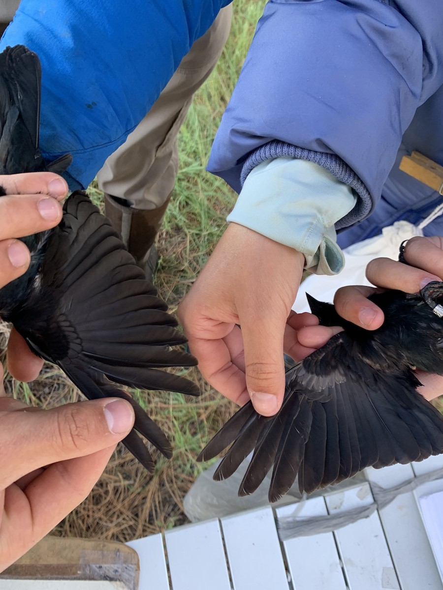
### Could you figure out which of the light blue fleece sleeve seen at (x=297, y=209) and the rubber boot seen at (x=136, y=230) is farther away?
Probably the rubber boot.

### I need the length of the blue knit cuff seen at (x=323, y=162).
Estimated 9.5 cm.

### How far does the camera sit from the blue knit cuff seen at (x=323, y=162)?
It's 46.7 cm away.

